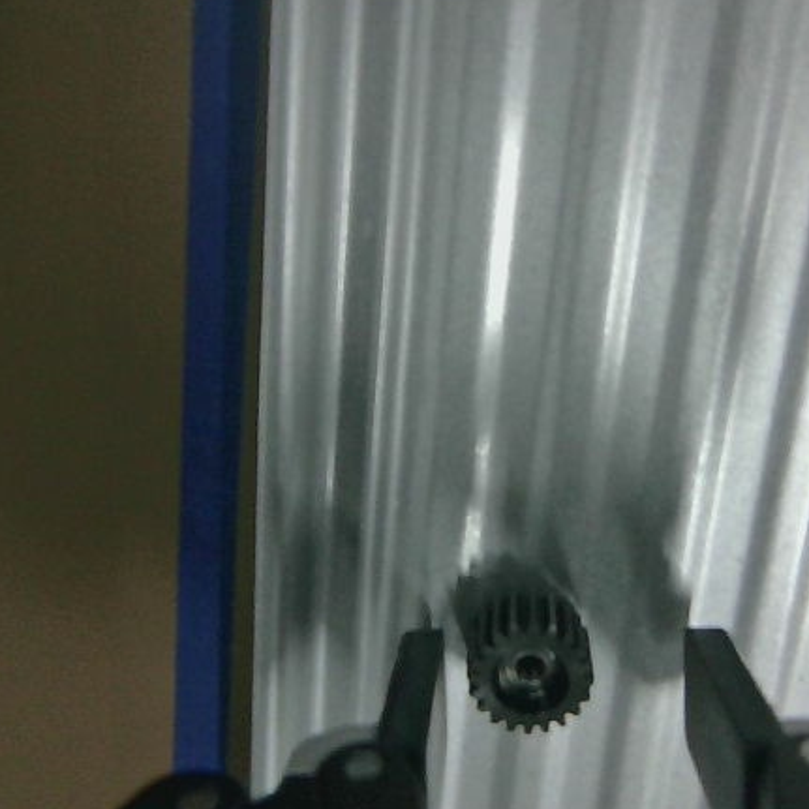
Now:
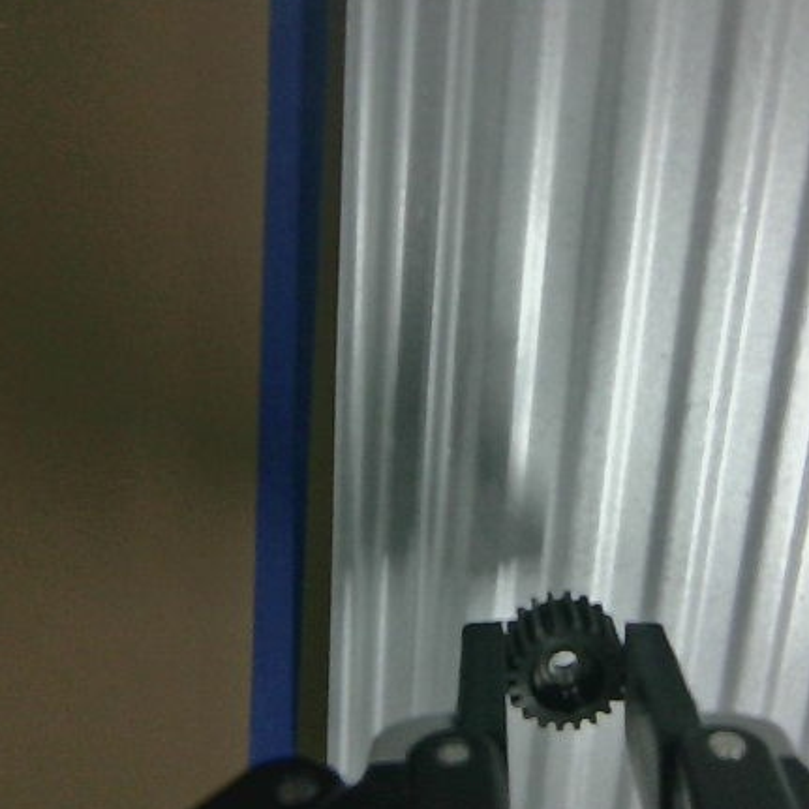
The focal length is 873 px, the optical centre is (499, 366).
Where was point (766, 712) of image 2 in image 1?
hidden
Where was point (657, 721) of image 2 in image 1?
on the gripper
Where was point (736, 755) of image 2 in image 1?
on the gripper
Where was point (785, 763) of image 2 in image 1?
on the gripper
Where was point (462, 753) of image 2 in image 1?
on the gripper
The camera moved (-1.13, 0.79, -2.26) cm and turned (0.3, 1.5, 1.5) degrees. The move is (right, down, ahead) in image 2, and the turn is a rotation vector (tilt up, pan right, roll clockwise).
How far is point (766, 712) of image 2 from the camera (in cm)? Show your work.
Match in image 1: hidden, so can't triangulate
Estimated depth ≈ 20.4 cm
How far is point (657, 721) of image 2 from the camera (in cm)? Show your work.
Match in image 1: it moves with the camera, so can't triangulate
Estimated depth ≈ 12.4 cm
